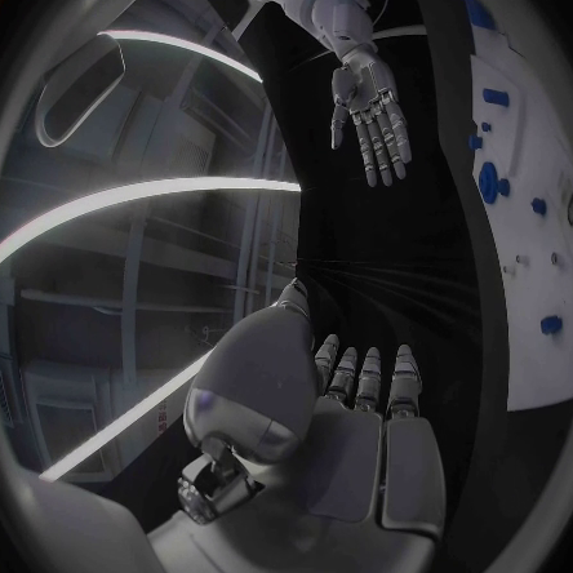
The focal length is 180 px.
| pixel (147, 158) depth value | 1.39 m |
| estimated depth of pixel (257, 300) | 2.38 m |
| range to pixel (314, 281) | 1.33 m |
| pixel (225, 159) vs pixel (161, 368) closest | pixel (161, 368) |
| estimated depth of pixel (280, 245) | 2.55 m |
| pixel (209, 312) z-depth | 2.13 m |
